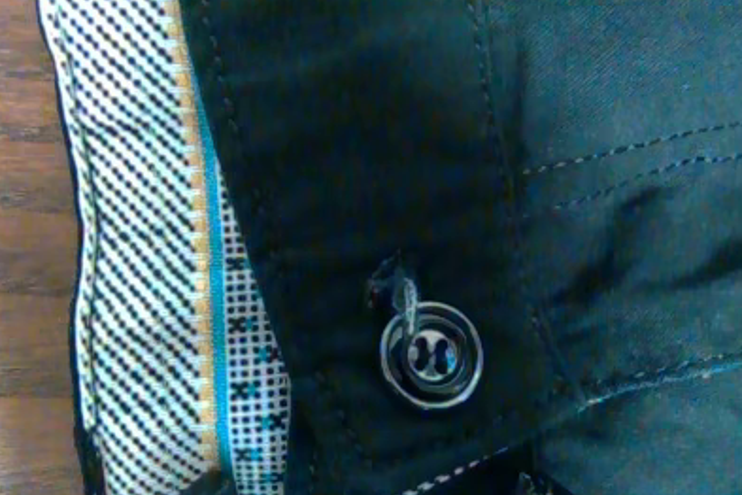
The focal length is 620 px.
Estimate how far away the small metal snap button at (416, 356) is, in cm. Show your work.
Actual size ≈ 1.6 cm
Opposite edges: (380, 356), (482, 356)
Apparent size = 482 - 380 = 102 px
Distance = focal length · actual size / apparent size = 620 · 1.6 / 102 = 9.7 cm
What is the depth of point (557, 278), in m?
0.10
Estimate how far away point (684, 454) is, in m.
0.11
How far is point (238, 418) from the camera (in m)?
0.09
